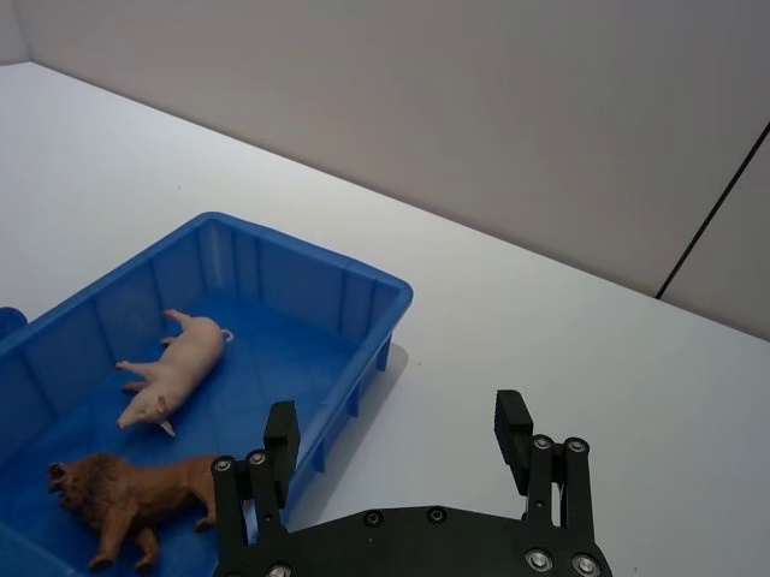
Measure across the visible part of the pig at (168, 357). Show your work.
Actual size ≈ 8.2 cm
Edge pixels: (129, 426), (193, 317)
Size in the image = √((193 − 129)² + (426 − 317)²) = 126 px
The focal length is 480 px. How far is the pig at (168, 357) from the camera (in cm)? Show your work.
Distance = focal length × actual size / size in the image = 480 × 8.2 / 126 = 31.2 cm
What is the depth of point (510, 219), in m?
0.516
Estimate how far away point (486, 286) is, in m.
0.457
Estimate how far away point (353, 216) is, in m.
0.522
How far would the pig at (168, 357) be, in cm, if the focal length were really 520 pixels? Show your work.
Distance = focal length × actual size / size in the image = 520 × 8.2 / 126 = 33.8 cm
